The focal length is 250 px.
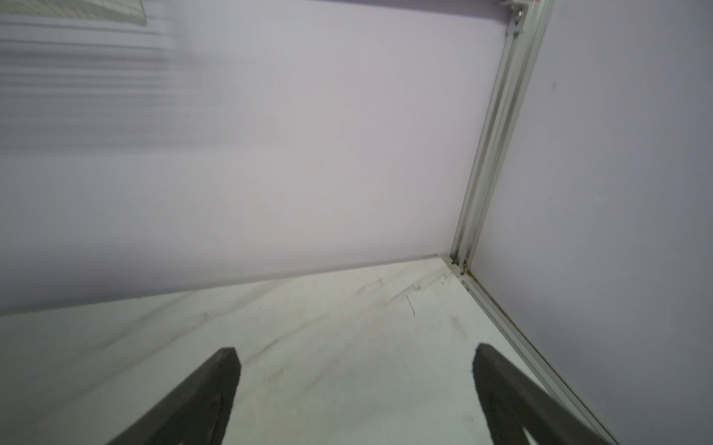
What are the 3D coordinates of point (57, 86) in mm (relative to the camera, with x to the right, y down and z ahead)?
(-318, -131, 269)

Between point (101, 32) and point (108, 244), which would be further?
point (108, 244)

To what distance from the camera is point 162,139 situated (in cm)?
31.3

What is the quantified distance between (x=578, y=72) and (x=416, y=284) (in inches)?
12.93

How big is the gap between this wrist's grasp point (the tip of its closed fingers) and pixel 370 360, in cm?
23.8

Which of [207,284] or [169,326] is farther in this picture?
[207,284]

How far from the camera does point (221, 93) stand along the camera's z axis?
12.04 inches

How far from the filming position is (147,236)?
0.358 metres

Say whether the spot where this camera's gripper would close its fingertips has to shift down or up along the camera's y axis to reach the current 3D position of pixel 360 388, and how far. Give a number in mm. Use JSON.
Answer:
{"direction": "down", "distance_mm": 126}

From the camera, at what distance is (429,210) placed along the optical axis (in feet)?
1.502

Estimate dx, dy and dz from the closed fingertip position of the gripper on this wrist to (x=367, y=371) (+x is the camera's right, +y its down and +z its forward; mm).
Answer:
(18, 118, 197)

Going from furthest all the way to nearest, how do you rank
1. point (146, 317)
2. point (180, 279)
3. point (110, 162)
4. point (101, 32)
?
point (180, 279) > point (146, 317) > point (110, 162) > point (101, 32)

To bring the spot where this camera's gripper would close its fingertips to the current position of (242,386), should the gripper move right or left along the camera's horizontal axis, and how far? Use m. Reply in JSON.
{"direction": "left", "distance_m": 0.121}

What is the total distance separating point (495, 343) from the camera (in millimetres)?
331

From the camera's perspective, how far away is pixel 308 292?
389 mm

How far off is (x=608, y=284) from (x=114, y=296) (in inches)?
26.07

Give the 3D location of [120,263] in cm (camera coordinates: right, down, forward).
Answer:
(-33.9, 6.3, 36.6)

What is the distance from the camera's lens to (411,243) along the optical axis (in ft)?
1.581

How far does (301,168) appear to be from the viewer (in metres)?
0.369

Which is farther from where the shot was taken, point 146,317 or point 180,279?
point 180,279

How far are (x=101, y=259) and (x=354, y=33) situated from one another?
0.453m

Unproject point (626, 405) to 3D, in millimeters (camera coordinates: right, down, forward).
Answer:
(296, 190, 269)

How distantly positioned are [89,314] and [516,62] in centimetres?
66.9

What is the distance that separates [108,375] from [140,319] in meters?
0.072

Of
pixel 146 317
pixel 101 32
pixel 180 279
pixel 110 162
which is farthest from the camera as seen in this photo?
pixel 180 279

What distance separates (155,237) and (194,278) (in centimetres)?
8.3

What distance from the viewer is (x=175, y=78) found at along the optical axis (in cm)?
28.9
